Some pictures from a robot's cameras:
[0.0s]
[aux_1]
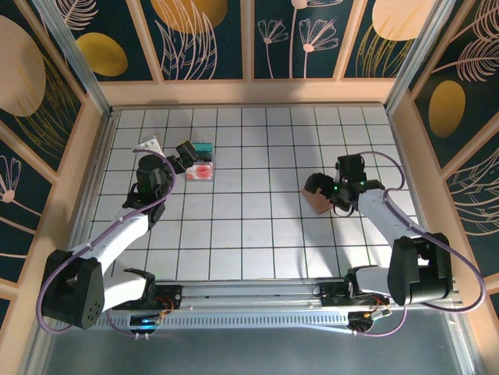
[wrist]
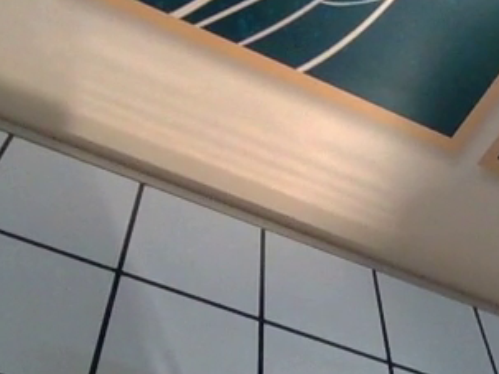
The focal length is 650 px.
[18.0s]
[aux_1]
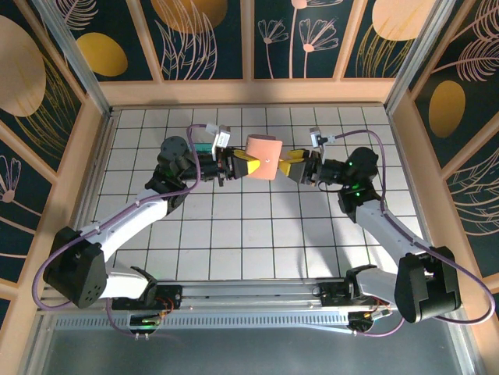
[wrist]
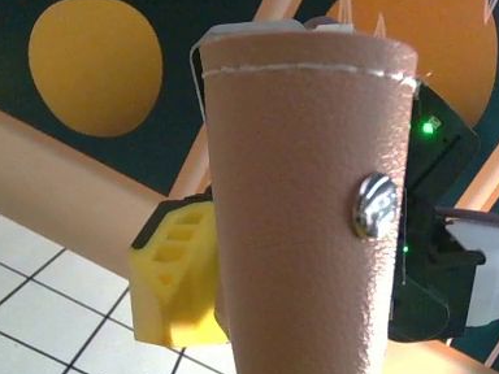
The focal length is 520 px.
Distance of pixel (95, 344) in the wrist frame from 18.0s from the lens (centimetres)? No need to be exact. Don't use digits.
Fifty-six centimetres.
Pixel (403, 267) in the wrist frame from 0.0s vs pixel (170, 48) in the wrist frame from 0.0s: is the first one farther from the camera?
Yes.
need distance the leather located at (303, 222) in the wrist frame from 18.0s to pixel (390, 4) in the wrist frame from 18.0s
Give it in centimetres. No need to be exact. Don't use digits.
Sixty-four centimetres.
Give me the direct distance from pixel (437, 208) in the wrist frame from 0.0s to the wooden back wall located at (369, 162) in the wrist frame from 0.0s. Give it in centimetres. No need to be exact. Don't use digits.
Seven centimetres.
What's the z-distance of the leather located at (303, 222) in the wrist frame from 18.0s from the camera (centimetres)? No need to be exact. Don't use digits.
Five centimetres.
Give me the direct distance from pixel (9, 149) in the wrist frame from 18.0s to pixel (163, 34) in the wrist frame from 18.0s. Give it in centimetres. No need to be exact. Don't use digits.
Twenty-seven centimetres.
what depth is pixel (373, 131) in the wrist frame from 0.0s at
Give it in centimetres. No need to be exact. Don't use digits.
Fifty-one centimetres.
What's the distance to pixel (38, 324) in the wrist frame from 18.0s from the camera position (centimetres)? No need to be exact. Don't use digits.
Fifty-five centimetres.
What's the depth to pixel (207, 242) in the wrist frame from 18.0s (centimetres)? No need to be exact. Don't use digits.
Eighteen centimetres.
